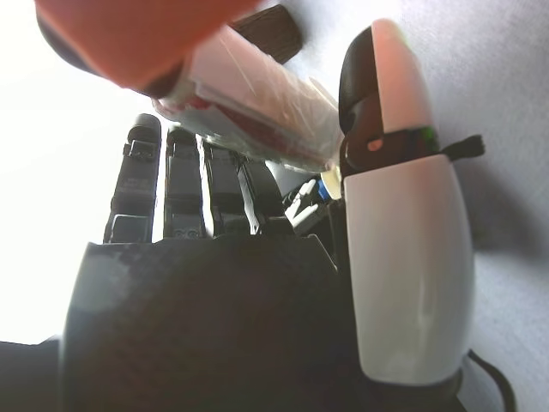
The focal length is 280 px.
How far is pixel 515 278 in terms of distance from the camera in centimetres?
15.5

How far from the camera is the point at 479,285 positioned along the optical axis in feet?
0.649

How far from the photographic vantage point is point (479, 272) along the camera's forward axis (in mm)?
189

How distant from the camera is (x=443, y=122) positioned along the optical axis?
141 mm

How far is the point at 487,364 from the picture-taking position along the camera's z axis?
0.874 ft
